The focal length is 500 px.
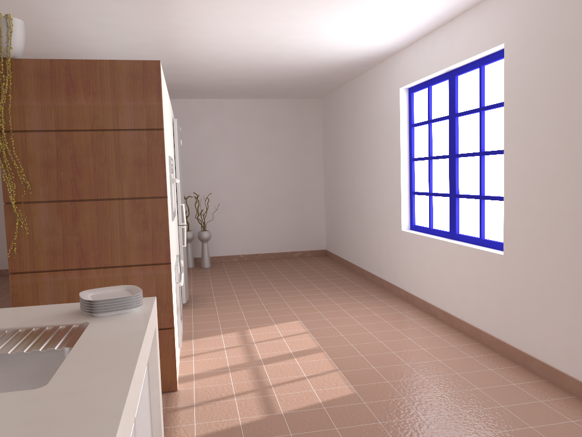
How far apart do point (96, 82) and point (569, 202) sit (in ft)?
9.12

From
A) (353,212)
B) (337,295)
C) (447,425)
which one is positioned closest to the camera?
(447,425)

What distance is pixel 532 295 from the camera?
3.22 m

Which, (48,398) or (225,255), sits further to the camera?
(225,255)

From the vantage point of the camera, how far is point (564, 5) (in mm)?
2828

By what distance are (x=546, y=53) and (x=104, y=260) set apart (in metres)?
2.89

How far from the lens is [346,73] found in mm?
5998

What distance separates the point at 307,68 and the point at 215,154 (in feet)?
8.28

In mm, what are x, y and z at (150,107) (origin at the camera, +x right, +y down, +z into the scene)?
(-822, -649, 2957)

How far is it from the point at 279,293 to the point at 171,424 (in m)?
2.99

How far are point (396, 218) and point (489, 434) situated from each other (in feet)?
9.84

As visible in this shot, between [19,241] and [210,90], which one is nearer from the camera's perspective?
[19,241]

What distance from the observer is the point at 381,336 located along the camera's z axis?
4.03m

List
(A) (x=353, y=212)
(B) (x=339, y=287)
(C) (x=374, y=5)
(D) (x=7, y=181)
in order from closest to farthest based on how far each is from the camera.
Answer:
(D) (x=7, y=181) → (C) (x=374, y=5) → (B) (x=339, y=287) → (A) (x=353, y=212)

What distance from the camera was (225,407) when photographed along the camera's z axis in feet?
9.42

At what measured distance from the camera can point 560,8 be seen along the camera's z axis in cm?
286

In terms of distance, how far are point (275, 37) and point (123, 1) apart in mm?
1391

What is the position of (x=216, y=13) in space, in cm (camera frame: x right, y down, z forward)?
(-54, -149, 367)

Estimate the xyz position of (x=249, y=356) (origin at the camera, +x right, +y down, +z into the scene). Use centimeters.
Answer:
(-30, 101, 368)

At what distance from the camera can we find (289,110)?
25.8ft

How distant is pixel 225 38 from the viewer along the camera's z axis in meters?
4.34

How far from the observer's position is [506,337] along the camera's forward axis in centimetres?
350

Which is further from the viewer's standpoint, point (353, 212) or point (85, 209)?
point (353, 212)
